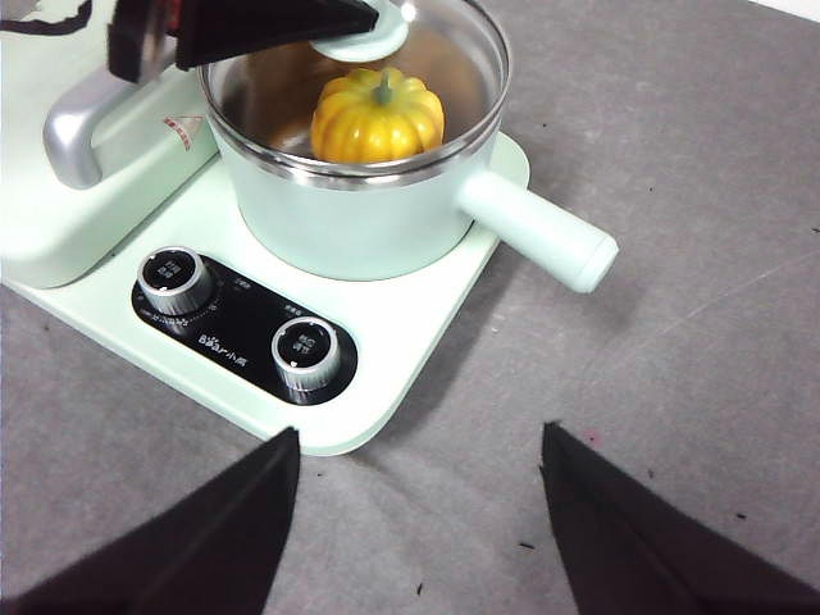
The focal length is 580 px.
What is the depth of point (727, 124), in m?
0.505
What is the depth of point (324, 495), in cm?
32.4
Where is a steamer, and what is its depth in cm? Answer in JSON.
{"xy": [360, 218], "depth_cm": 28.4}
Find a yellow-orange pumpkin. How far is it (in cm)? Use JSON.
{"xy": [379, 119], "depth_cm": 33.2}
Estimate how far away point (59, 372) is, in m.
0.352
